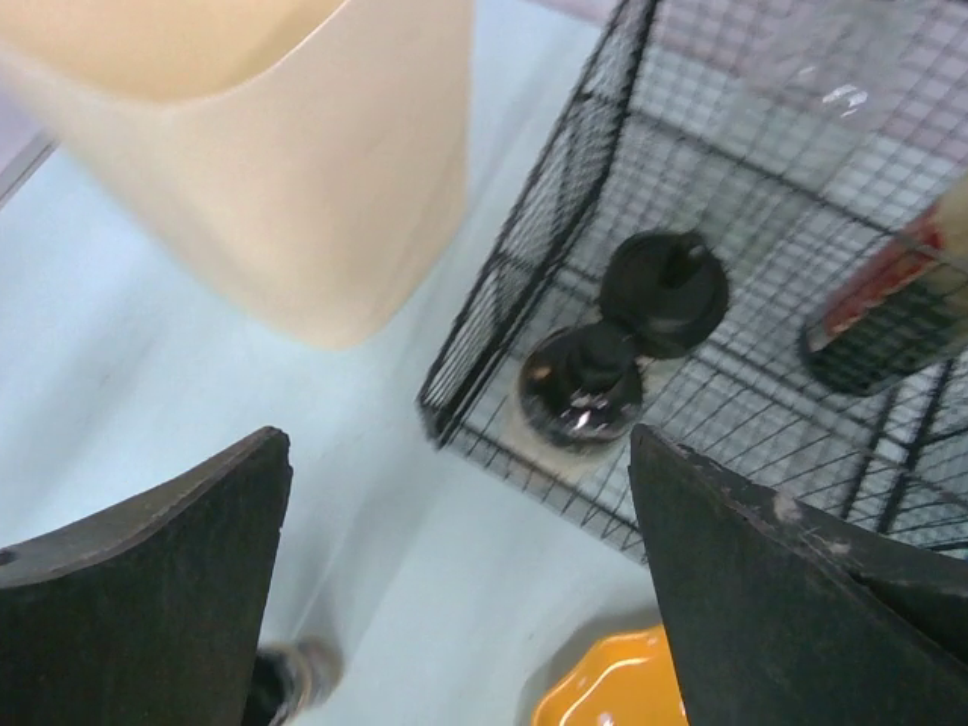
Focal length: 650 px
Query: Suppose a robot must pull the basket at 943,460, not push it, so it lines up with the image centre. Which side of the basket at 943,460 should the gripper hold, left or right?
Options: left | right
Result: left
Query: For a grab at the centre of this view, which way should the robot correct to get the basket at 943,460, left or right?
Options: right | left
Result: right
